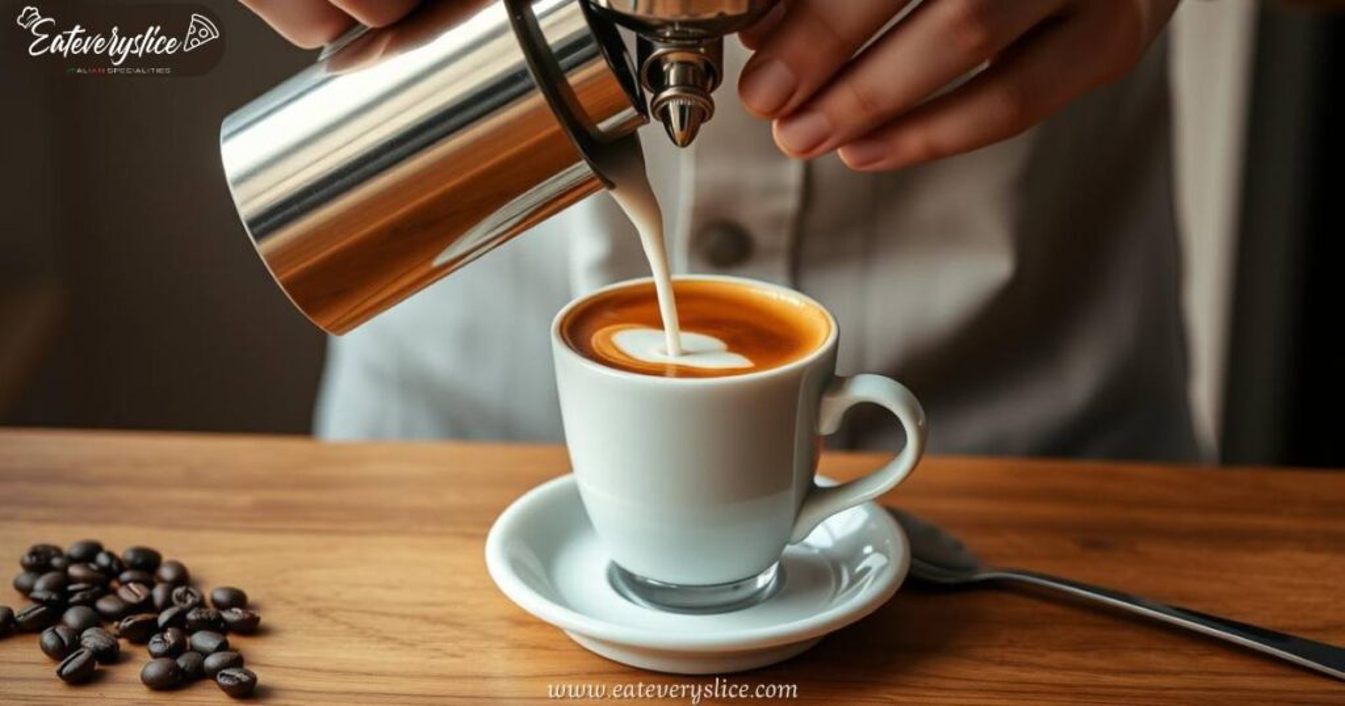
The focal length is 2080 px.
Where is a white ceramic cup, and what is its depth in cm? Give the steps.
Position in the image: (716, 465)
Edges: (581, 488), (922, 424)
Size in the image = sqrt((922 - 581)^2 + (488 - 424)^2) = 347 px
True size ≈ 9.4 cm
Distance = focal length * true size / size in the image = 2080 * 9.4 / 347 = 56.3 cm
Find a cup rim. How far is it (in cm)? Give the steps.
Position in the image: (694, 382)
Edges: (552, 333), (837, 331)
Size in the image = sqrt((837 - 552)^2 + (333 - 331)^2) = 285 px
True size ≈ 7.8 cm
Distance = focal length * true size / size in the image = 2080 * 7.8 / 285 = 56.9 cm
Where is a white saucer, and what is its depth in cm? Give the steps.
Position in the image: (691, 644)
Edges: (494, 576), (889, 596)
Size in the image = sqrt((889 - 494)^2 + (596 - 576)^2) = 396 px
True size ≈ 11.0 cm
Distance = focal length * true size / size in the image = 2080 * 11.0 / 396 = 57.8 cm
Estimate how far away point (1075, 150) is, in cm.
73.8
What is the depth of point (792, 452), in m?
0.56
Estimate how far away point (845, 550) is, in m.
0.60
